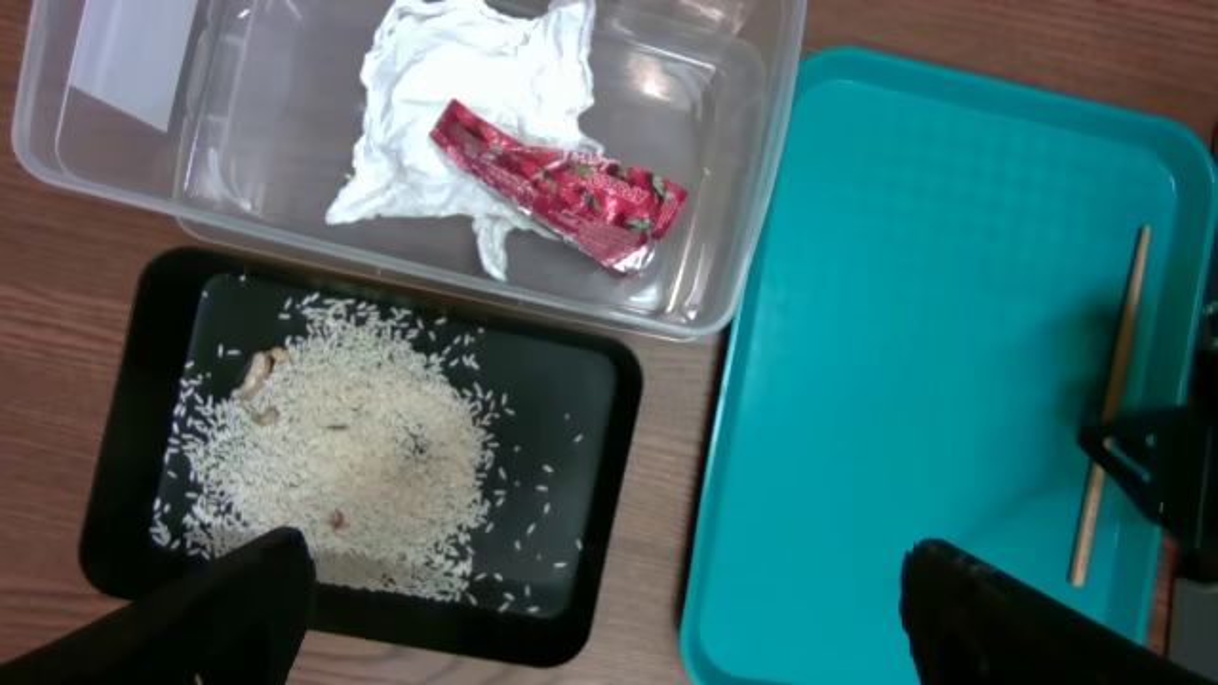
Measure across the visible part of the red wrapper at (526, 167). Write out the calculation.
True size ≈ 13.2 cm
Edge pixels: (438, 123), (662, 236)
Apparent size = sqrt((662 - 438)^2 + (236 - 123)^2) = 251 px
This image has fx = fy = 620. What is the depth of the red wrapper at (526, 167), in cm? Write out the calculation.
Distance from the camera = focal length * true size / apparent size = 620 * 13.2 / 251 = 32.6 cm
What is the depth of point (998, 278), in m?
0.400
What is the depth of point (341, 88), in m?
0.361
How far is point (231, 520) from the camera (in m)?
0.357
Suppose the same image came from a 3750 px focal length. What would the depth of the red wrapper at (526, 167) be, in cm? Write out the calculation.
Distance from the camera = focal length * true size / apparent size = 3750 * 13.2 / 251 = 197.2 cm
